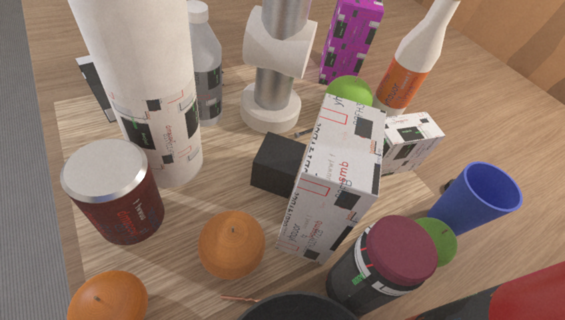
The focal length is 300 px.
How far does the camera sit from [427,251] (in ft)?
0.792

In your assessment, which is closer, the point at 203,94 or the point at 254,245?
the point at 254,245

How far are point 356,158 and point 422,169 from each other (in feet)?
0.939

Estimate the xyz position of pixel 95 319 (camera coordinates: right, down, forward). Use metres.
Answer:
(-0.157, 0.133, 0.248)

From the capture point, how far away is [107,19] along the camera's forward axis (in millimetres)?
213

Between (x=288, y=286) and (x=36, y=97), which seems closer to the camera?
(x=288, y=286)

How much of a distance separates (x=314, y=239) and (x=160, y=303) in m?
0.177

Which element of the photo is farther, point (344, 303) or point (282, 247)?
point (282, 247)

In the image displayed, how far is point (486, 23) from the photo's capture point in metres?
0.750

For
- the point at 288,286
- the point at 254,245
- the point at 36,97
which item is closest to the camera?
the point at 254,245

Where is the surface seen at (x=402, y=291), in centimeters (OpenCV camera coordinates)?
(9.7, 10.6, 23.9)

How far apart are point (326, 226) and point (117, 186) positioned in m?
0.197

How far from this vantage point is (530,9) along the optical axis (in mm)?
666

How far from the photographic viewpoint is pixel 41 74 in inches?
19.09

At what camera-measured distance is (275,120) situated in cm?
45.5

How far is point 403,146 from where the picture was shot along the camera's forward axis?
1.318ft

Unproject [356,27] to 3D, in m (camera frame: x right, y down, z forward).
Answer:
(0.121, -0.216, 0.483)

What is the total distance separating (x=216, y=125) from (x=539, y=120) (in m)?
0.659

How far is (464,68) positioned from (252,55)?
22.50 inches

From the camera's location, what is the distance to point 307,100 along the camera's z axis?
545 mm

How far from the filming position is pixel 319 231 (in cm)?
30.0

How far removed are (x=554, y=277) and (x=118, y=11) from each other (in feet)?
1.072

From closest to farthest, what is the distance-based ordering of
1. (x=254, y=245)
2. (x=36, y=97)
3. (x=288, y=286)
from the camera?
(x=254, y=245)
(x=288, y=286)
(x=36, y=97)
